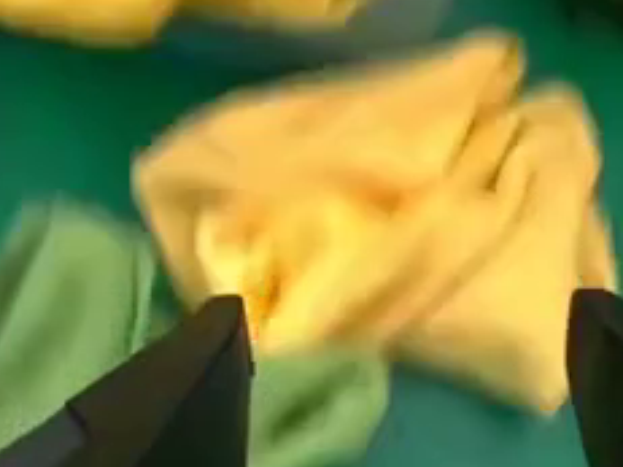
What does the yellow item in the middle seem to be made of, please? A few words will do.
Soft fabric
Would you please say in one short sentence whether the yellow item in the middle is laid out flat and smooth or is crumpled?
The yellow item is crumpled.
Estimate the real-world distance between the point at <195, 28> and the loose yellow towel located at <378, 214>.
Best guess: 11.2 cm.
Straight-line distance, the point at <33, 411> to the spot located at <68, 349>?
They're about 2.7 cm apart.
Give the depth of the loose yellow towel located at <378, 214> relative to the camera.
About 33.8 cm from the camera.
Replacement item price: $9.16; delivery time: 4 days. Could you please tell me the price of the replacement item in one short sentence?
The replacement item costs $9.16.
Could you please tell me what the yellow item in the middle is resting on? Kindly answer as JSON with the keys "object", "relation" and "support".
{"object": "yellow item", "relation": "on", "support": "dark green surface"}
